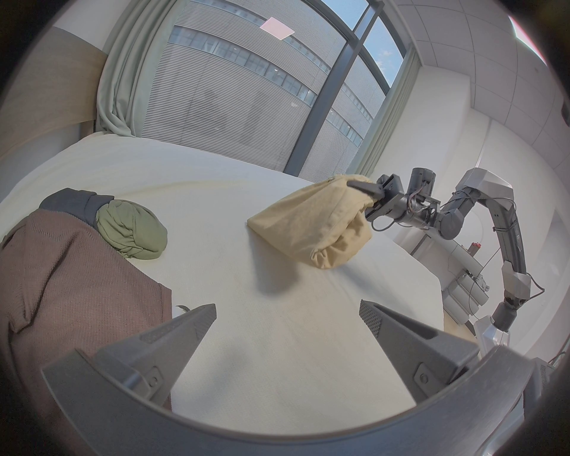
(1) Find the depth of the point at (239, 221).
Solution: 0.359 meters.
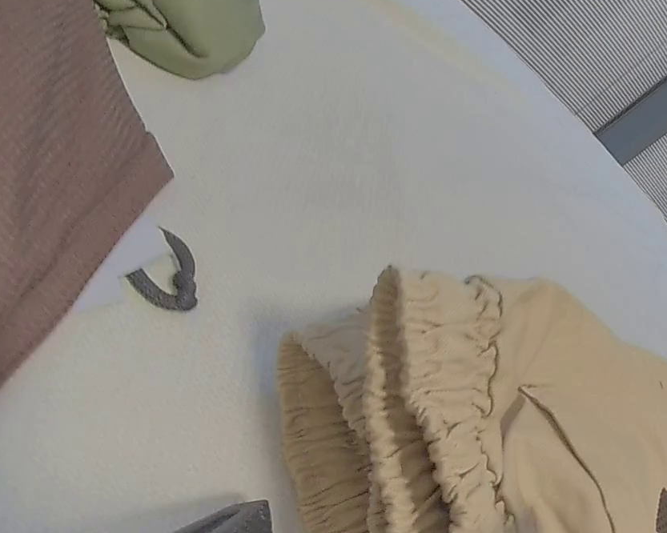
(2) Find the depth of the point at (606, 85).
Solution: 1.115 meters.
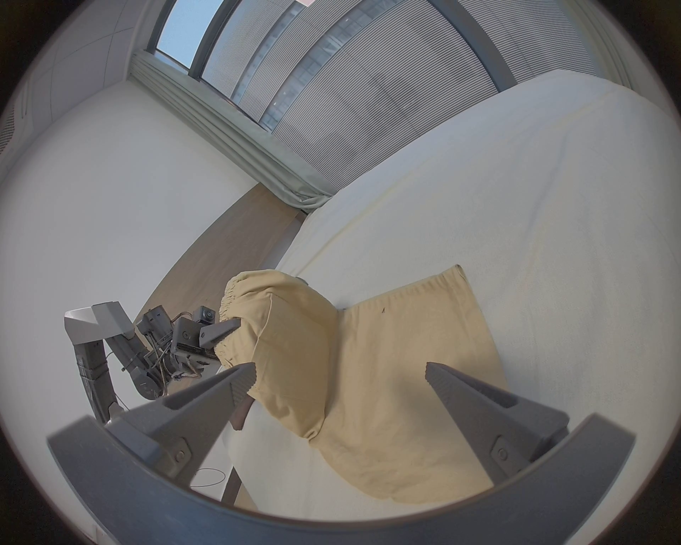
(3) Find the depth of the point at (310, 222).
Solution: 1.175 meters.
